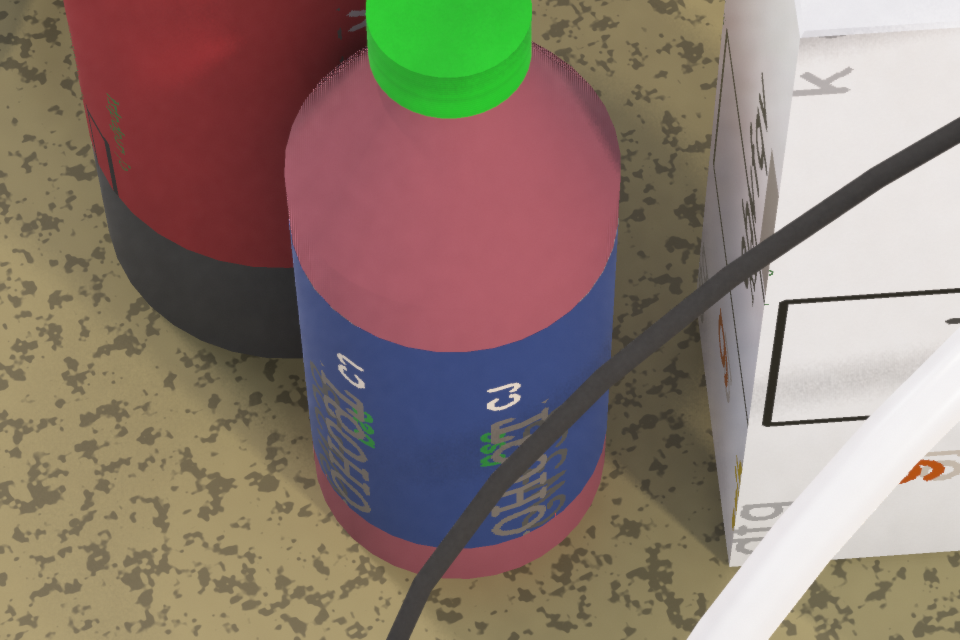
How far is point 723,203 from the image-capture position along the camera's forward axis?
2.247 feet

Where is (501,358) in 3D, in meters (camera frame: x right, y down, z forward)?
(0.004, 0.007, 0.641)

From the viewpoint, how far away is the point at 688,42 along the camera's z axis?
0.795 meters

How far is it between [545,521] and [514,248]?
10.9cm

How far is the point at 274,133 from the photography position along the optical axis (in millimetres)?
671

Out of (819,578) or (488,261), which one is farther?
(819,578)

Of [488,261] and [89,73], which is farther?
[89,73]

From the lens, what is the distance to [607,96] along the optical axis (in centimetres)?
78.7

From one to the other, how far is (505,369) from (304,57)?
0.240 ft

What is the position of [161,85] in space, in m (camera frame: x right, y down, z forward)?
(-0.064, -0.047, 0.664)

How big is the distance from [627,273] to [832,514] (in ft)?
0.964

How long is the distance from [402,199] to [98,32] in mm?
89

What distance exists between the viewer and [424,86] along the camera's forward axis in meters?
0.590

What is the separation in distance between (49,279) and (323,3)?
0.153 meters

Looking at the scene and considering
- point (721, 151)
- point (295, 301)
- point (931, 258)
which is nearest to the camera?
point (931, 258)

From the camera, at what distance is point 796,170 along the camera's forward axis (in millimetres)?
586

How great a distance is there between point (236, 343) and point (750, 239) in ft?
0.503

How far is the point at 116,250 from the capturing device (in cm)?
76.1

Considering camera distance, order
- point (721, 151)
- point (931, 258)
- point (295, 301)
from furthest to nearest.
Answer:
point (295, 301)
point (721, 151)
point (931, 258)

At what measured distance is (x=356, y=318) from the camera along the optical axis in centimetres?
63.7

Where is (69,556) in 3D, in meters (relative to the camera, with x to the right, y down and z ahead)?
(-0.090, 0.052, 0.726)

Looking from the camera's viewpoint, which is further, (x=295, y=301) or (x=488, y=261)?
(x=295, y=301)

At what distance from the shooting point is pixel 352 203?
61.9 centimetres
